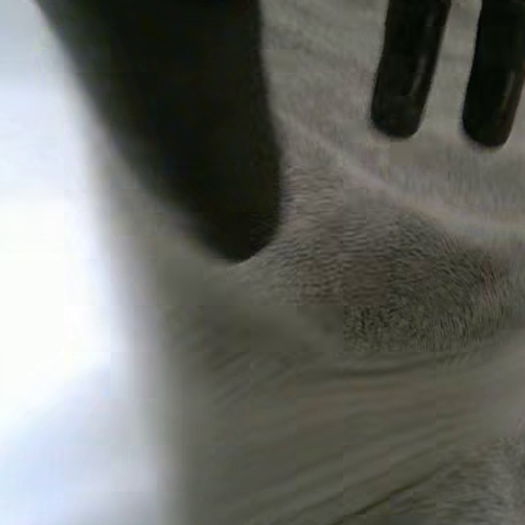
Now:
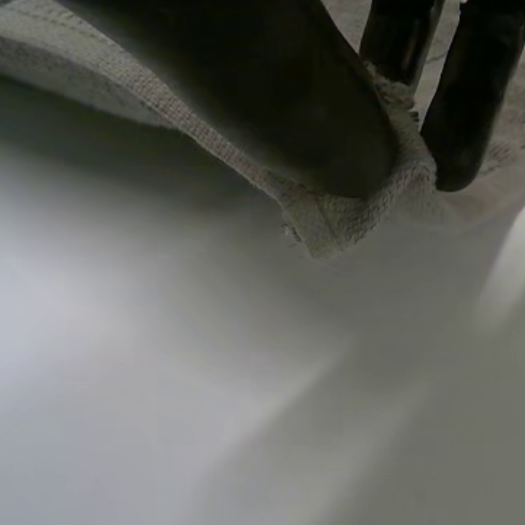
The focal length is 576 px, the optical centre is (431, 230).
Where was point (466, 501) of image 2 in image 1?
out of view
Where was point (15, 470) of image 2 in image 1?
out of view
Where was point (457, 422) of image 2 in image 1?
out of view
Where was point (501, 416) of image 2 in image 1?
out of view
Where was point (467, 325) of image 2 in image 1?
out of view
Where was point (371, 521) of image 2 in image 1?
out of view
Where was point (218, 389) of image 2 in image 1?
out of view
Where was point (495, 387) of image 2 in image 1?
out of view
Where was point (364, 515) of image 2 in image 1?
out of view
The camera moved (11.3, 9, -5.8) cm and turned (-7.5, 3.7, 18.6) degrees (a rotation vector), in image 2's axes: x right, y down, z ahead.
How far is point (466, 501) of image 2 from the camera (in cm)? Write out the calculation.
Same point in image 1: out of view, so can't triangulate
Depth by eye ≈ 20.5 cm
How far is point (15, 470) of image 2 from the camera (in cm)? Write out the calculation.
Same point in image 1: out of view, so can't triangulate
Depth by eye ≈ 18.1 cm
